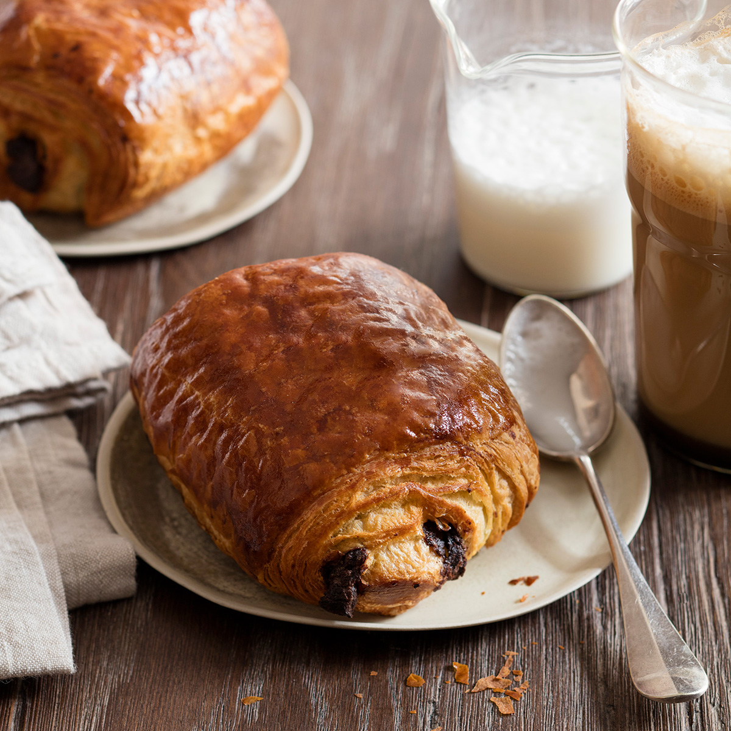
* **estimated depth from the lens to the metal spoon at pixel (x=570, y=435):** 43.4 cm
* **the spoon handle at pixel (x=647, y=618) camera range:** 37.5 cm
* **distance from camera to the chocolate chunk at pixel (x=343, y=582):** 36.6 cm
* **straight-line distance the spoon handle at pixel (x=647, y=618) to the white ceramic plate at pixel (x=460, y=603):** 5.3 cm
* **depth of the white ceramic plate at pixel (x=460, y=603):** 39.3 cm
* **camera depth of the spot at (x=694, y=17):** 40.3 cm
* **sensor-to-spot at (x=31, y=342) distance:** 45.8 cm
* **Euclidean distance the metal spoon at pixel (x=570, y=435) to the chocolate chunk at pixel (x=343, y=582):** 10.5 cm
